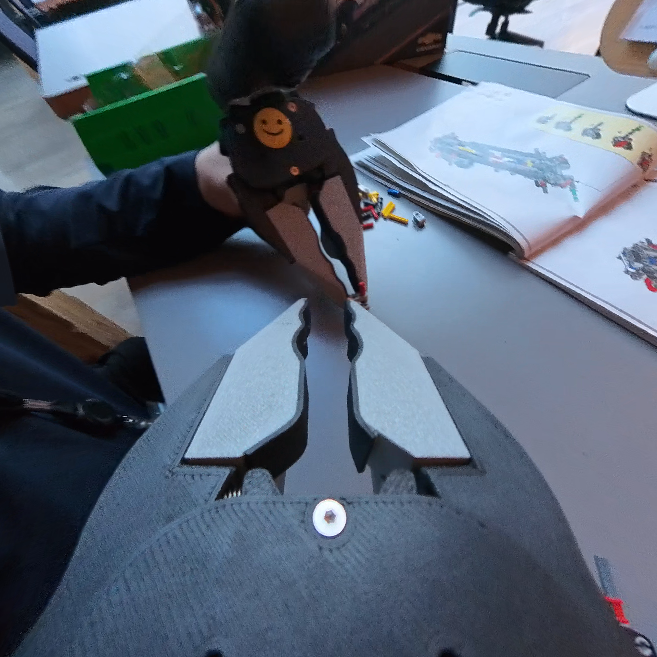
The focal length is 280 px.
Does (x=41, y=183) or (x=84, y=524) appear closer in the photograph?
(x=84, y=524)

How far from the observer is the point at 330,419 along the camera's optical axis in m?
0.203

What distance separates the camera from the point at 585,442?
0.562ft

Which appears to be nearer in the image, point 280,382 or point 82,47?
point 280,382

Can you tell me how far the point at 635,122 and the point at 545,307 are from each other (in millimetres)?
229

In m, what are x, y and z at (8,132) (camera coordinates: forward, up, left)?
(2.871, 2.044, 3.330)

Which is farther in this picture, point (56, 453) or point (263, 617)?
point (56, 453)

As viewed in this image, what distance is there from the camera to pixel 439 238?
0.281 metres

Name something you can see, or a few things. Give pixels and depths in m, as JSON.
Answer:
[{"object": "table", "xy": [498, 355], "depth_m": 0.208}, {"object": "grey connector", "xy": [419, 218], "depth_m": 0.290}, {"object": "red pin", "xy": [362, 287], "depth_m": 0.223}, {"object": "open instruction book", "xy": [498, 184], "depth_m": 0.282}, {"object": "green box", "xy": [149, 124], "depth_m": 0.365}, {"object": "dark carton", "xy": [387, 39], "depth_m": 0.521}]

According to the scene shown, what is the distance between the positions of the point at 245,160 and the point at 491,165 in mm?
269

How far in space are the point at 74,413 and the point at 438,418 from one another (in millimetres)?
311

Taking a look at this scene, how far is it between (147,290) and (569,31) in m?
3.461

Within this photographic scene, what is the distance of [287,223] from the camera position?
203mm

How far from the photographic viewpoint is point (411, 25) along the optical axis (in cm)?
50.5

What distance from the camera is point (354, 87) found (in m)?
0.511

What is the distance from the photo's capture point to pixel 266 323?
0.258 m

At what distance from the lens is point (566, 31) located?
6.833 feet

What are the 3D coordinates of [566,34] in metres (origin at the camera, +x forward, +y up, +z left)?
(2.052, 2.192, -1.769)
